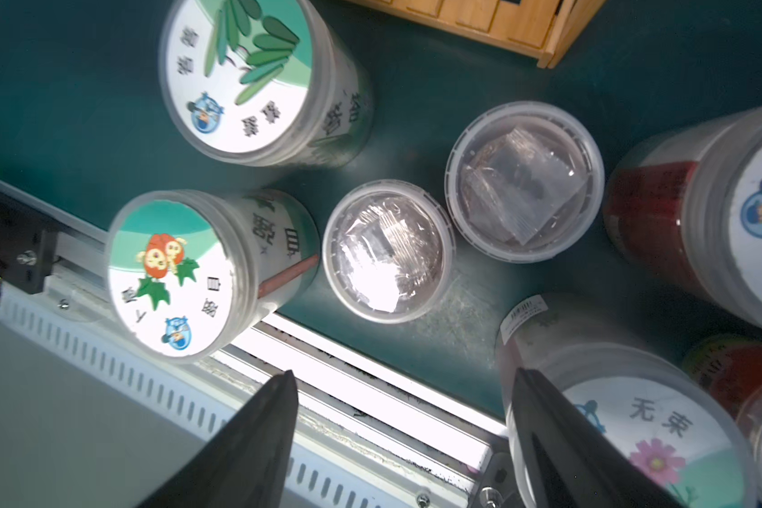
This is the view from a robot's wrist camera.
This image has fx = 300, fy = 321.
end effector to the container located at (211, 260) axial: 0.063 m
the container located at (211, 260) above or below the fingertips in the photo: above
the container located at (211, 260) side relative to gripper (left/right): left
